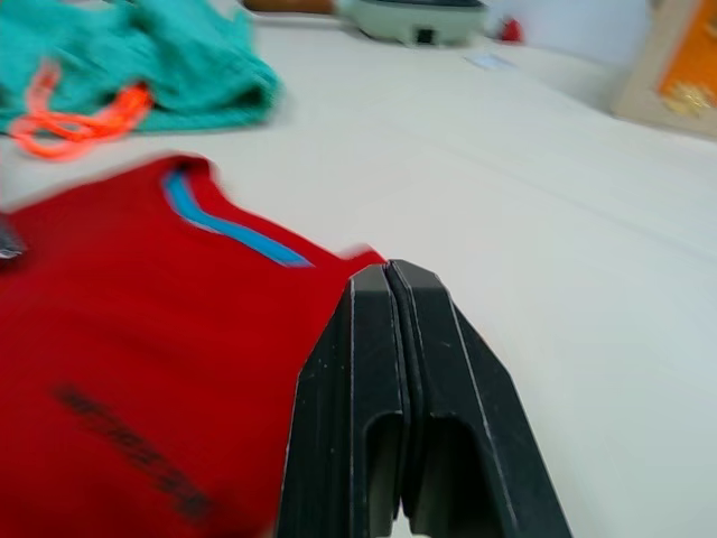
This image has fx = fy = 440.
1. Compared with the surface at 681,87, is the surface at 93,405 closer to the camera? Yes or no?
Yes
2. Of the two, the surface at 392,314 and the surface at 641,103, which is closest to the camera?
The surface at 392,314
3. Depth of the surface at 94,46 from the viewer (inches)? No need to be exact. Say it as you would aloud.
Twelve inches
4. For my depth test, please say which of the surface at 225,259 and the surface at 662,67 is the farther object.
The surface at 662,67
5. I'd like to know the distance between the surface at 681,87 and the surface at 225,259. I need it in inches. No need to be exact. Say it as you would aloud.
Seventeen inches
